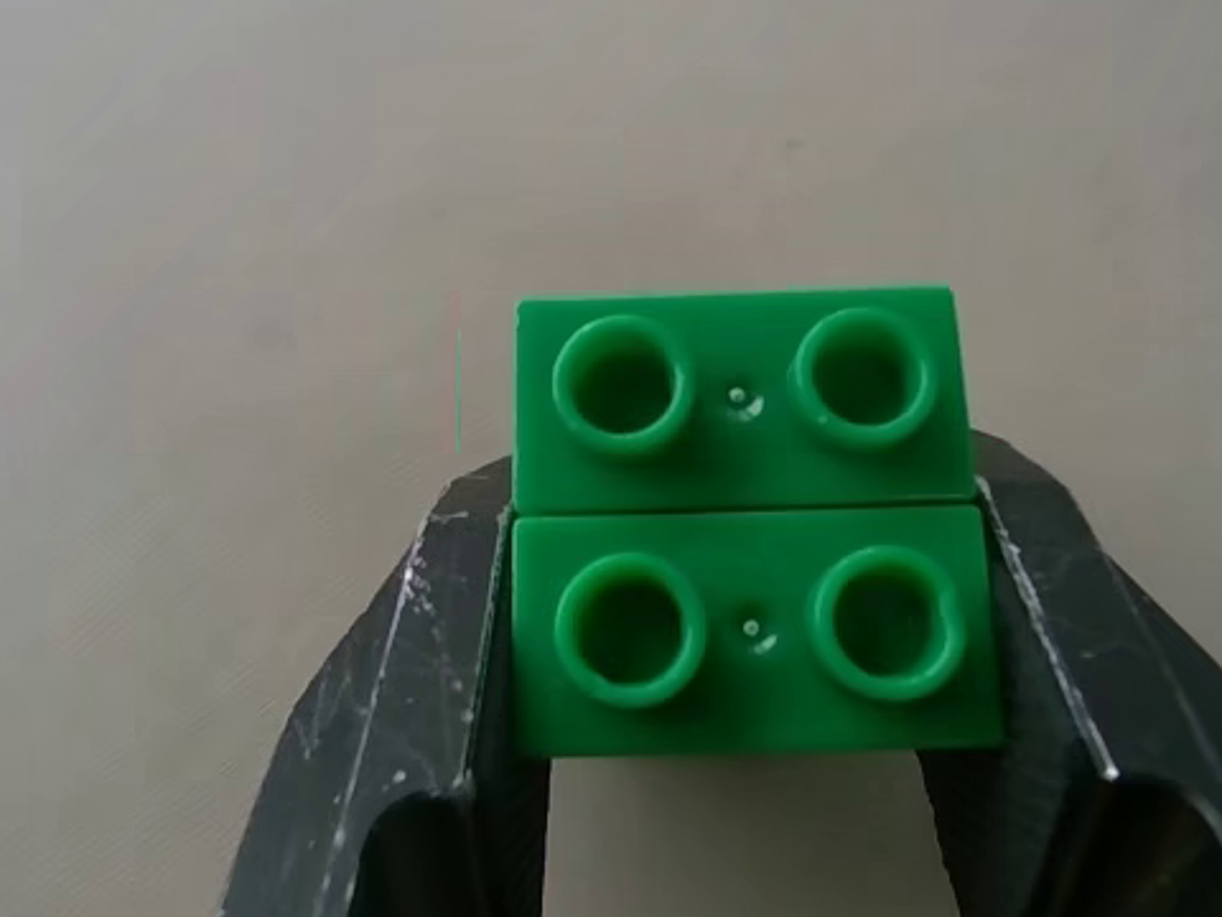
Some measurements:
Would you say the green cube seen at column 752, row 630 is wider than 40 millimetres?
no

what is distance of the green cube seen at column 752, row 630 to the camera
72 millimetres

